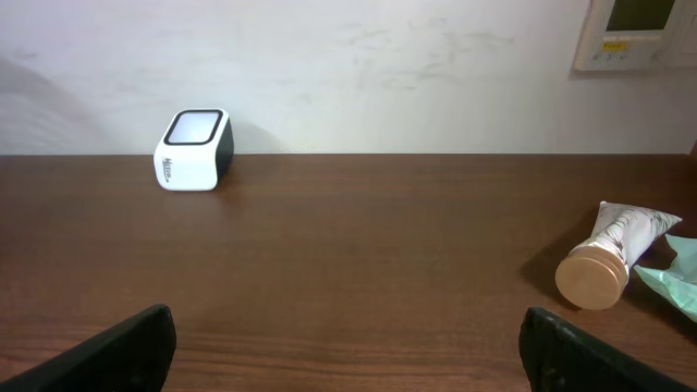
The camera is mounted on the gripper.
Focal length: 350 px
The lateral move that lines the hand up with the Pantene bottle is 20 centimeters right.
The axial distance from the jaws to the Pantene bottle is 17 centimeters.
